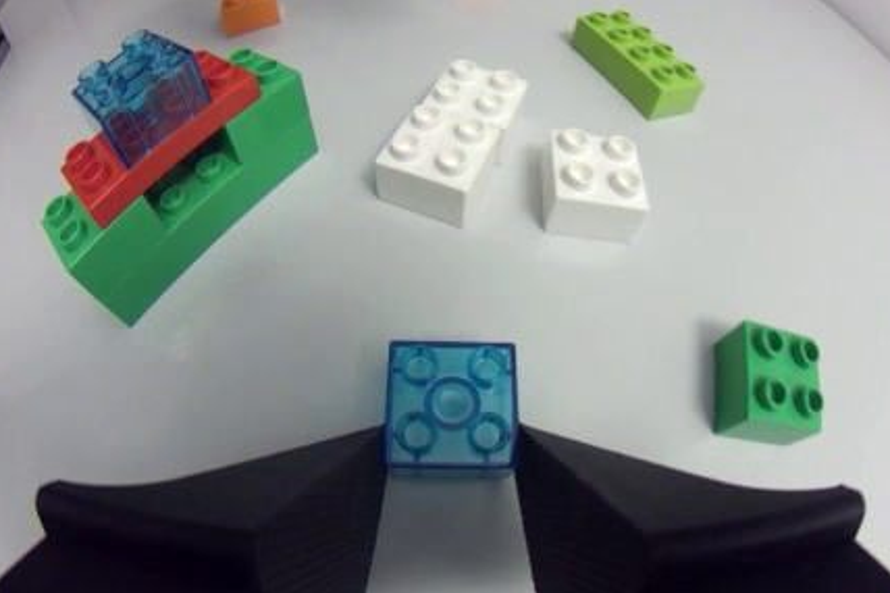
How wide should I open the fingers to get around the translucent blue brick at x=450, y=423?
roughly 1.2 inches
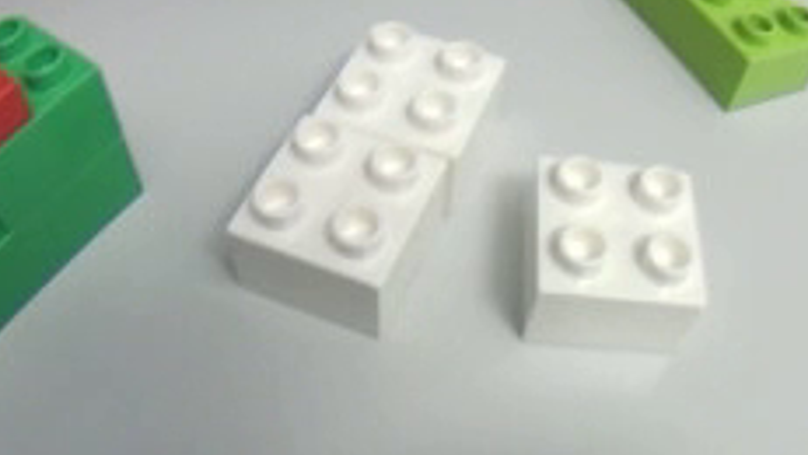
How wide should I open the fingers to get around the white brick at x=613, y=260?
roughly 1.2 inches
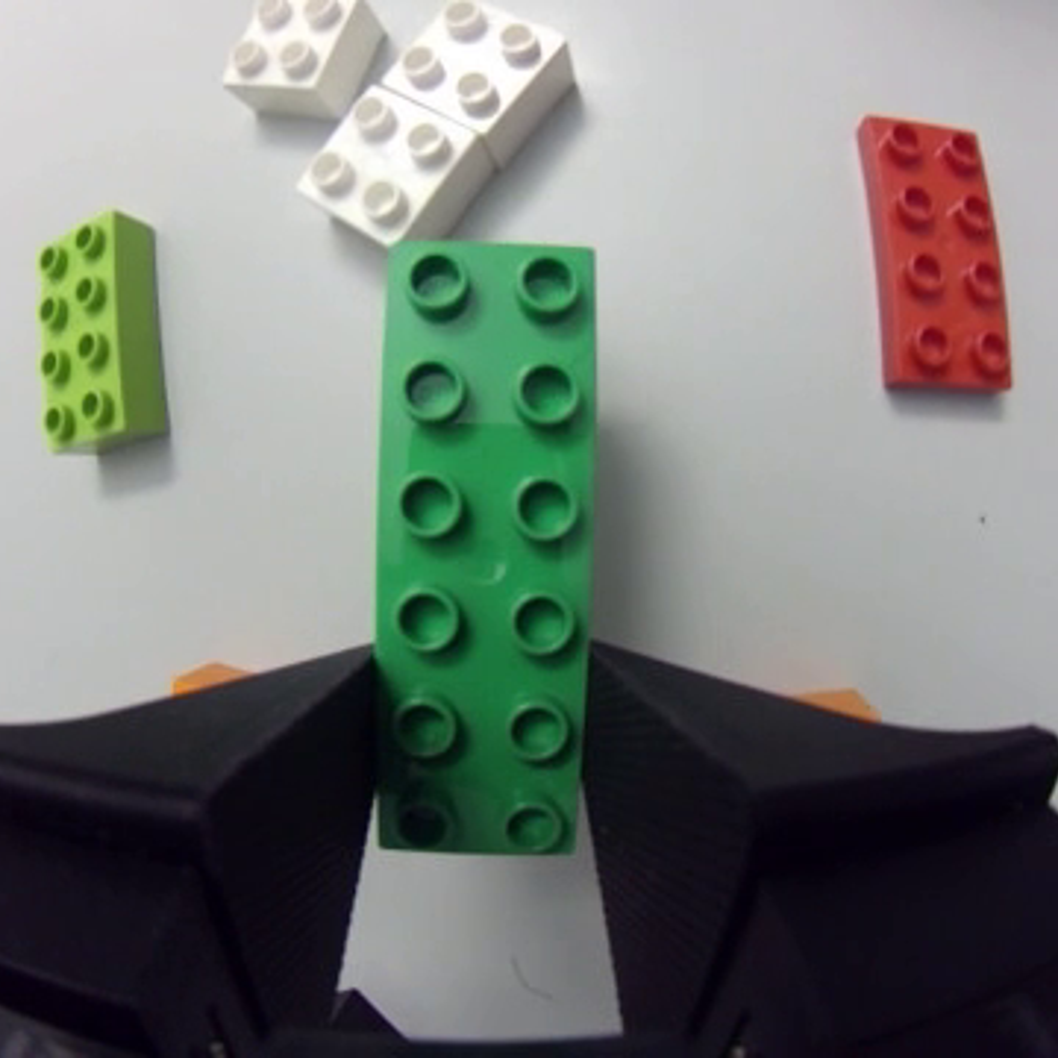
How wide should I open the fingers to get around the long green duplo brick at x=489, y=351?
roughly 1.2 inches
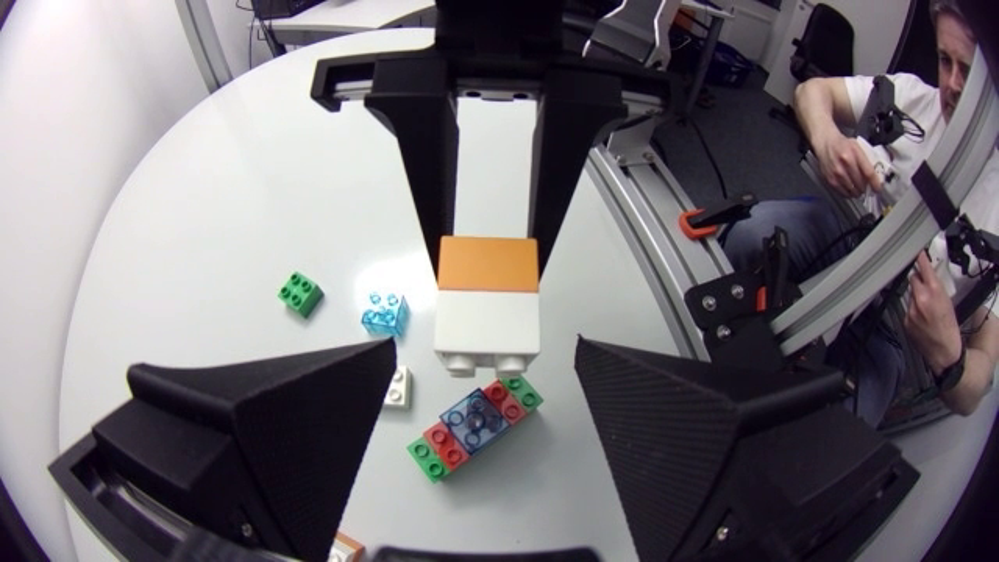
How wide should I open the fingers to get around the orange brick at x=487, y=264?
roughly 0.7 inches
